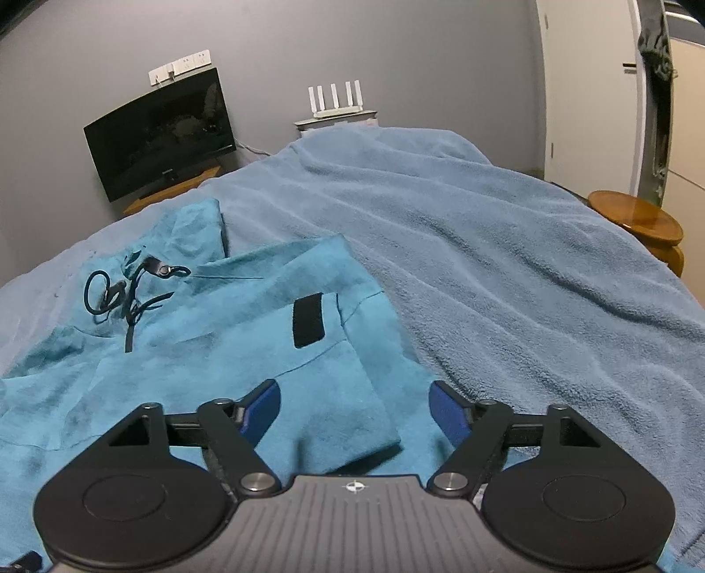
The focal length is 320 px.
I need the depth offset of the dark monitor at pixel <162, 137> relative to the wooden stool at pixel <639, 220>, please. Give it in cm. Leave out the unit.
48
From where the camera stands, is the sleeve at pixel <335, 396> or the white router at pixel <338, 112> closer?
sleeve
Which one is deeper in the image, pixel <571, 137> or pixel <498, 188>?
pixel <571, 137>
Who's farther from the camera here, pixel <117, 453> or pixel <150, 93>?
pixel <150, 93>
